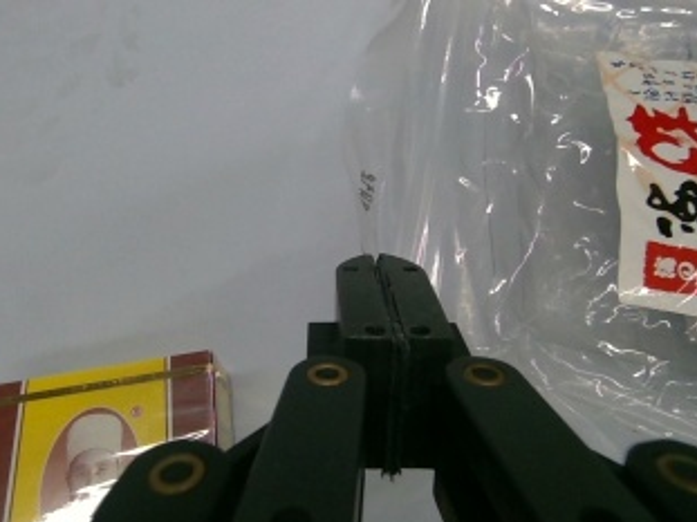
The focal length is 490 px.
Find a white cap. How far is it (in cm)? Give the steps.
Location: (95, 431)
Opposite edges: (68, 440), (122, 428)
Size in the image = sqrt((122 - 68)^2 + (440 - 428)^2) = 55 px
Actual size ≈ 1.2 cm
Depth = focal length * actual size / size in the image = 490 * 1.2 / 55 = 10.7 cm
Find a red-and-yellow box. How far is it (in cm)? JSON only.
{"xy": [66, 426], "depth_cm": 11.2}
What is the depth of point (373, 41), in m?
0.205
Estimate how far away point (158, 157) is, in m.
0.177
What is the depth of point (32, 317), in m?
0.149
